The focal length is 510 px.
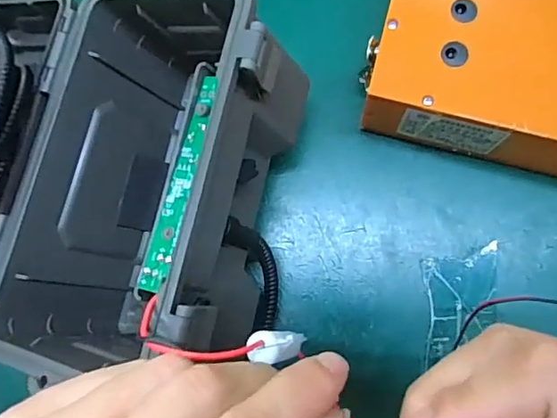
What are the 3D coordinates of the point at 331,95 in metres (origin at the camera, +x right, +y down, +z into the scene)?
(0.034, -0.070, 0.309)

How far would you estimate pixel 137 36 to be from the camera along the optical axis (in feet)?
0.921

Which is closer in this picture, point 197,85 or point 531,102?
point 197,85

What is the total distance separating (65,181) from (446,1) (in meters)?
0.210

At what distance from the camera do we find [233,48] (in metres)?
0.206

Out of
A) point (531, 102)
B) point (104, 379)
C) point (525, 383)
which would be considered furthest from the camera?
point (531, 102)

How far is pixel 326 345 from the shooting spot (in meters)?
0.289

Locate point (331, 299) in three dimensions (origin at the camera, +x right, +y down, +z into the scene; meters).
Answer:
(0.032, 0.051, 0.294)

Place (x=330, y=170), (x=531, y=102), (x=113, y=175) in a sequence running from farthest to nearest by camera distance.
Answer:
1. (x=330, y=170)
2. (x=113, y=175)
3. (x=531, y=102)

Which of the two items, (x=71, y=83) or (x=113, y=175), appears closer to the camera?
(x=71, y=83)

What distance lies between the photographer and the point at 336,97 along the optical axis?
309 mm

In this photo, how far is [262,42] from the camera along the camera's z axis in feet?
0.681

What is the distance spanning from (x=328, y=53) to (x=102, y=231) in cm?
16.7

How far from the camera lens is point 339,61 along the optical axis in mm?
309

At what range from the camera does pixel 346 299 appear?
29.3 cm

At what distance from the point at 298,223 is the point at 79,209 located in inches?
4.59

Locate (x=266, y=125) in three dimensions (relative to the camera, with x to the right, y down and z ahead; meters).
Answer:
(-0.005, -0.041, 0.245)

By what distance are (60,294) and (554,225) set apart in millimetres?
274

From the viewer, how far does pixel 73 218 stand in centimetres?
26.3

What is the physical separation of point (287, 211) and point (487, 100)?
0.128 meters

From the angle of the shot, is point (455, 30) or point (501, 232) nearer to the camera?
point (455, 30)

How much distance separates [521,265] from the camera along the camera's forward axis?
0.939ft

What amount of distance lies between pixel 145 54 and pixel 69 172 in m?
0.078
